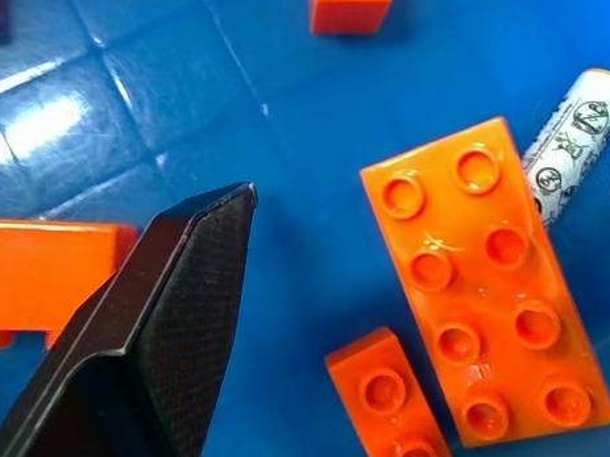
I'd like to know the width of the big flat orange brick seen at (488,278). Report lengths in meters.
Approximately 0.03 m
From end to end, how long is the big flat orange brick seen at (488,278) (meters)?
Approximately 0.06 m
Estimate how far from the lens the small brick seen at (389,402) is. Report lengths in meters.
Approximately 0.10 m
